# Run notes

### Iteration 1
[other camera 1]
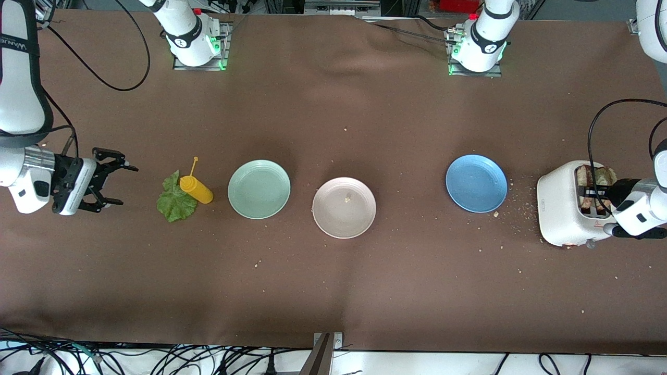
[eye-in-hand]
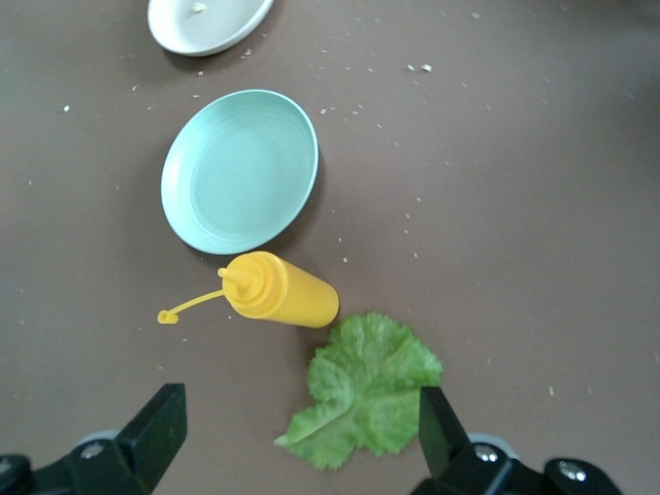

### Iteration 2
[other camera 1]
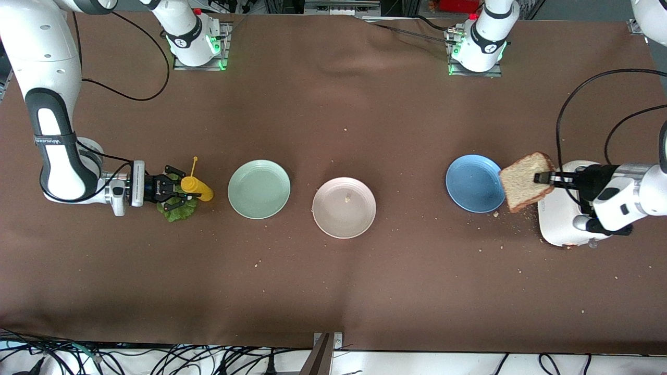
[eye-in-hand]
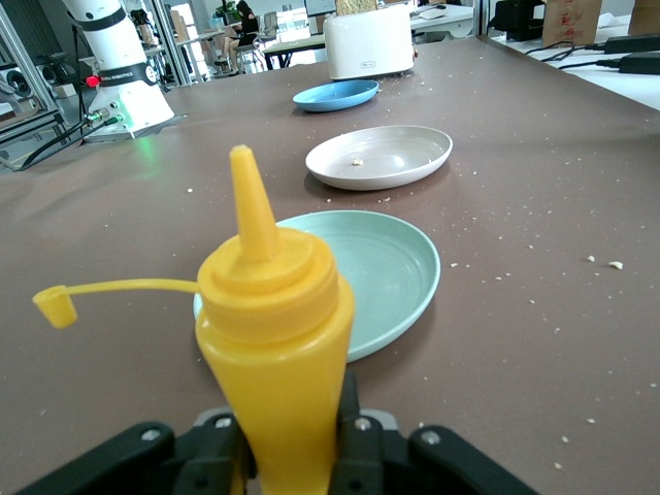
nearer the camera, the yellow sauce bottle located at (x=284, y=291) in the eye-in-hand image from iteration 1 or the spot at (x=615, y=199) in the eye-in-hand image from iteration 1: the yellow sauce bottle located at (x=284, y=291) in the eye-in-hand image from iteration 1
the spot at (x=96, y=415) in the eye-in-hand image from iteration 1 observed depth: 45.7 cm
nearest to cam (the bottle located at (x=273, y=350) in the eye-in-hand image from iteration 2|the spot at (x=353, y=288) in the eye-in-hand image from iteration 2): the bottle located at (x=273, y=350) in the eye-in-hand image from iteration 2
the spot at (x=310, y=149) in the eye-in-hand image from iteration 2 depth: 67.3 cm
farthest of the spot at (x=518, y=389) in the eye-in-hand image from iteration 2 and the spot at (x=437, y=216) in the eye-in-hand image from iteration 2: the spot at (x=437, y=216) in the eye-in-hand image from iteration 2
